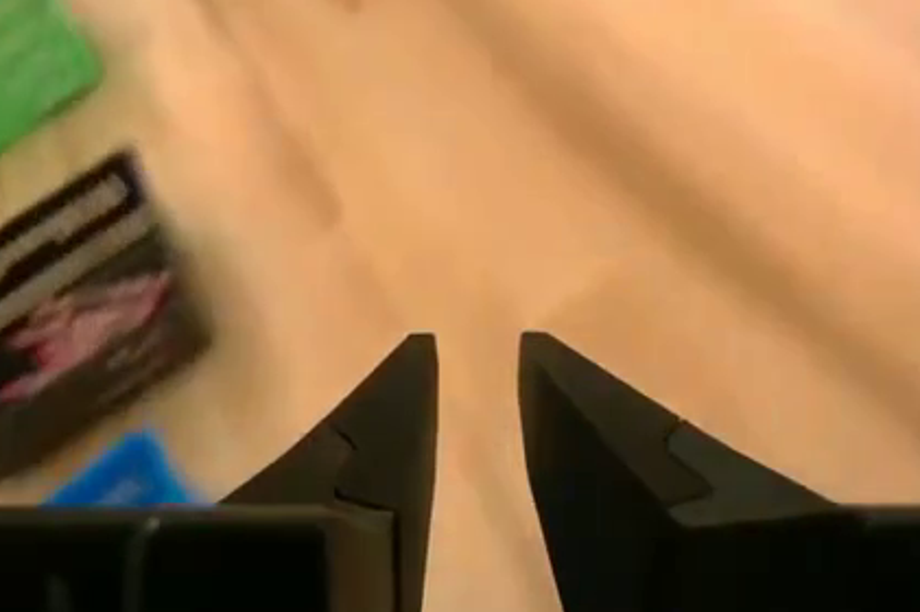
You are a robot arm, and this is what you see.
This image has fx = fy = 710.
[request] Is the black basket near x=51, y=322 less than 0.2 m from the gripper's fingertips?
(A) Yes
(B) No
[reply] (B) No
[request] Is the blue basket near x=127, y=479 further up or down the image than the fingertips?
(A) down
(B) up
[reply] (A) down
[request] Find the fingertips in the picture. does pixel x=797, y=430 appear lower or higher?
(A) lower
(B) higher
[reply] (A) lower
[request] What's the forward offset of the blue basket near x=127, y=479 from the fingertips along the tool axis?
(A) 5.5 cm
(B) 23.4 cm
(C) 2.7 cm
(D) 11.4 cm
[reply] (D) 11.4 cm
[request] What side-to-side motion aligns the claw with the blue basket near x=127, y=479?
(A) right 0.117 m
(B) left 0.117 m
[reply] (B) left 0.117 m
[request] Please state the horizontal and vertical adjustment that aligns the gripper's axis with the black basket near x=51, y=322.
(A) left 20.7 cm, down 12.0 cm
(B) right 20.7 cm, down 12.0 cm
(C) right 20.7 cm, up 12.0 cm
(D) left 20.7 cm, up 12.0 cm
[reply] (A) left 20.7 cm, down 12.0 cm
